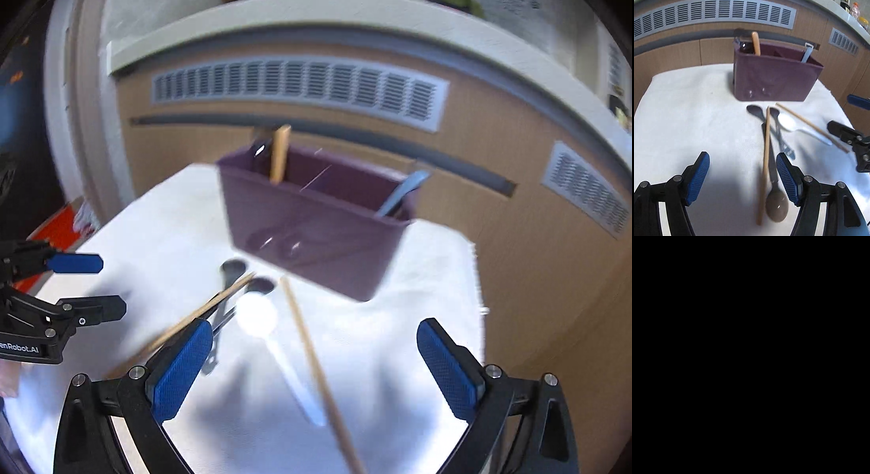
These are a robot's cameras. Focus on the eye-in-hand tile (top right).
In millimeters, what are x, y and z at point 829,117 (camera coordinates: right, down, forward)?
(192, -2, 264)

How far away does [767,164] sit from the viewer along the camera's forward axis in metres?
0.175

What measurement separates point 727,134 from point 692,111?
0.281 feet

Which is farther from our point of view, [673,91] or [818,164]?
[673,91]

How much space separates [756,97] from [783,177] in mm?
186

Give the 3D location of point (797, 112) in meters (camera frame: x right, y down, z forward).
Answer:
(0.101, -0.013, 0.261)

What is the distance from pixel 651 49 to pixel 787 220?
0.513 metres

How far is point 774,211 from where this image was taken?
5.12 inches

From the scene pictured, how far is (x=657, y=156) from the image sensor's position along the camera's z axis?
14.9cm

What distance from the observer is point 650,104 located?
0.214 m

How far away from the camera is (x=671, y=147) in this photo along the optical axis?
6.49 inches

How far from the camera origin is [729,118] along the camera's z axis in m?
0.222

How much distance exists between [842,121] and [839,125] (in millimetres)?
192

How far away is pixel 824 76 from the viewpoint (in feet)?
1.704

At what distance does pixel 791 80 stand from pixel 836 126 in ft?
0.446

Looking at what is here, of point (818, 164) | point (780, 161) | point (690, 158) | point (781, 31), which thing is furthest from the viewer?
point (781, 31)

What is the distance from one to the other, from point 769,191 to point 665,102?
0.266 meters

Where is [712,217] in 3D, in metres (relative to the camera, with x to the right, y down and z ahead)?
(-0.047, 0.127, 0.114)

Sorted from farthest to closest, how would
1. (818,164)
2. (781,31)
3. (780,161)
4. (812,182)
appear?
(781,31) → (818,164) → (780,161) → (812,182)

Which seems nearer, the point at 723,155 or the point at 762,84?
the point at 723,155

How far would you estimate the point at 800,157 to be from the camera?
0.191 metres

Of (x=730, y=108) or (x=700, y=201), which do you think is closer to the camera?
(x=700, y=201)

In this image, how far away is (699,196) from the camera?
0.129 m
